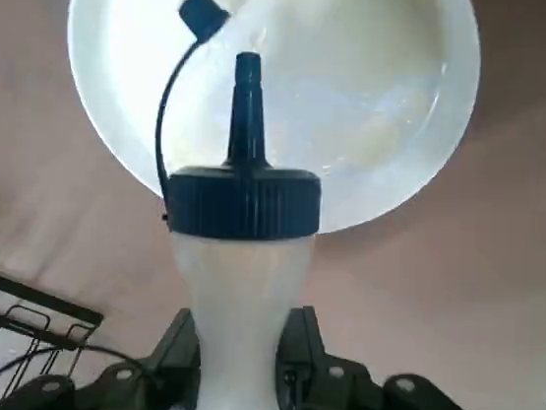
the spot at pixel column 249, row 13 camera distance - 6.5 inches
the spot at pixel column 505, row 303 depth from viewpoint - 12.4 inches
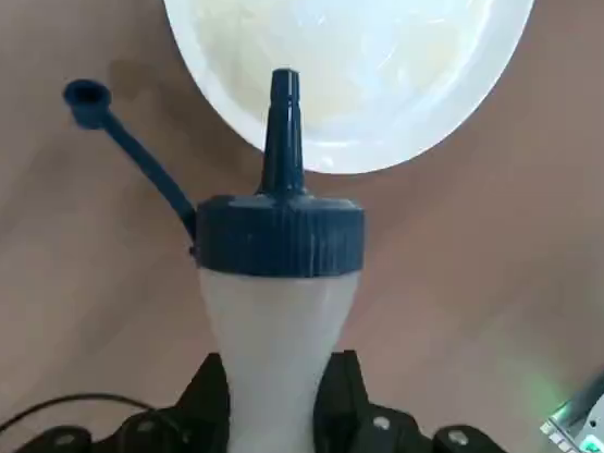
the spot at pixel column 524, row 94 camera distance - 10.5 inches
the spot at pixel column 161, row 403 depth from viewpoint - 11.9 inches
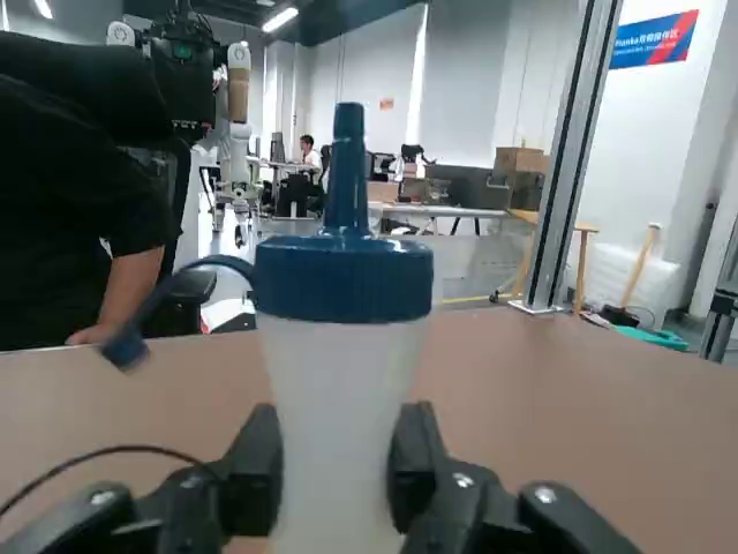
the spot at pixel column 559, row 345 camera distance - 20.3 inches
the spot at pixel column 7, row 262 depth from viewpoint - 26.9 inches
